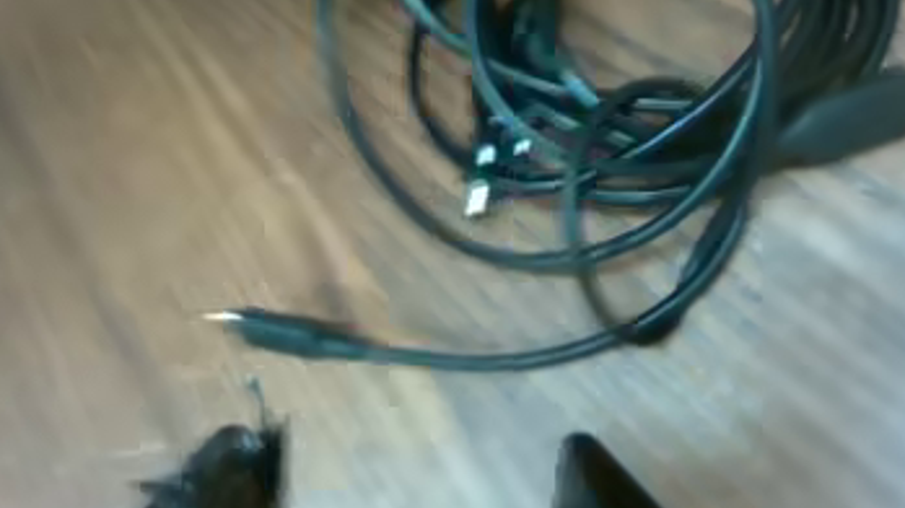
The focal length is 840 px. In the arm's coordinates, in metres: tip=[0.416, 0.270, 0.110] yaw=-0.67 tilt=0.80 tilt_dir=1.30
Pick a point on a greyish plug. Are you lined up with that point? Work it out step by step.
Greyish plug: pixel (898, 97)
Going straight down, the gripper lands at: (605, 448)
Error right in the picture ≈ 0.071 m
Error up in the picture ≈ 0.075 m
Picture right, in the arm's axes = (cos(yaw), sin(yaw)) = (cos(-0.67), sin(-0.67)) = (0.784, -0.621)
Picture up, in the arm's axes = (-sin(yaw), cos(yaw)) = (0.621, 0.784)
Move = error right × picture right + error up × picture up = 0.071 × (0.784, -0.621) + 0.075 × (0.621, 0.784) = (0.102, 0.015) m
Target = tip + move = (0.416, 0.270) + (0.102, 0.015) = (0.518, 0.285) m
Length of the move = √(0.102² + 0.015²) = 0.103 m
Lined up (within 0.02 m)? 0.103 ≥ 0.02, so no
